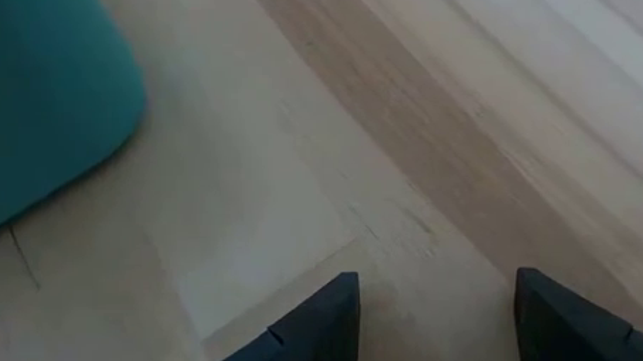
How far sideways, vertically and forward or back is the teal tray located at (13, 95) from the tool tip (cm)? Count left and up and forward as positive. (8.9, 4.4, 0.3)
